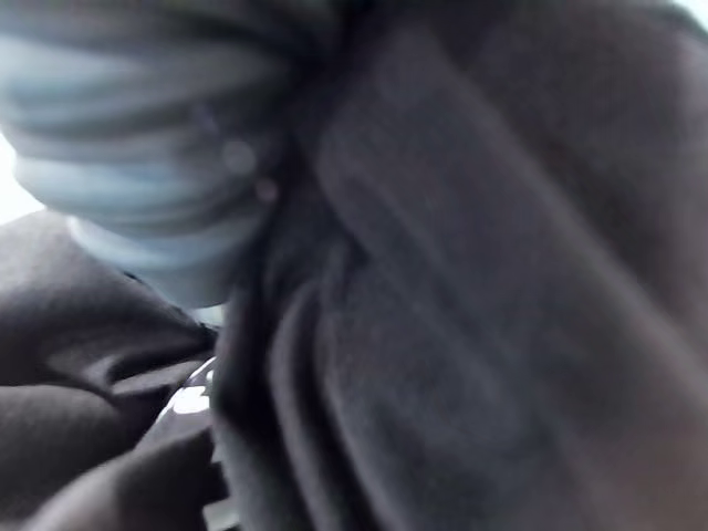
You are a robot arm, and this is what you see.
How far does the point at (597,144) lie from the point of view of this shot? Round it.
Its depth is about 7 cm.
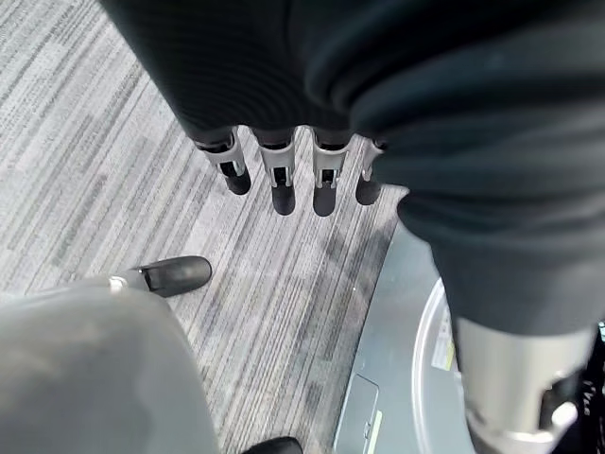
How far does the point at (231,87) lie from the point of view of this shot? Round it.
Its depth is about 7 cm.
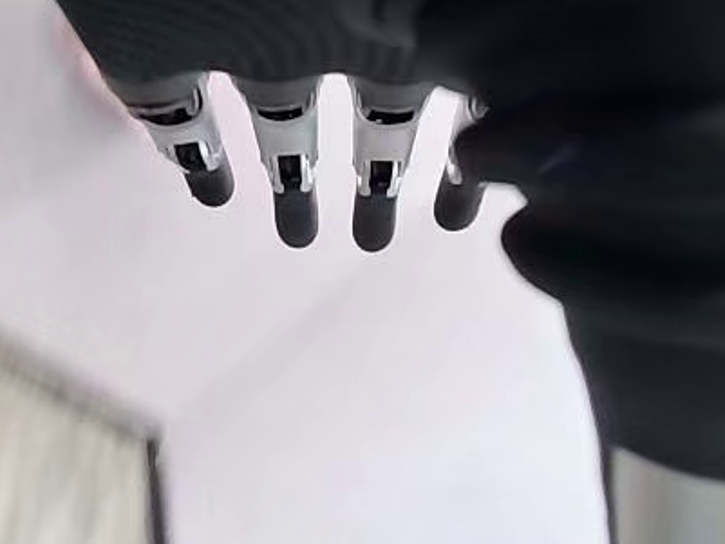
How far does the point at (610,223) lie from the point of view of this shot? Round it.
Its depth is about 6 cm.
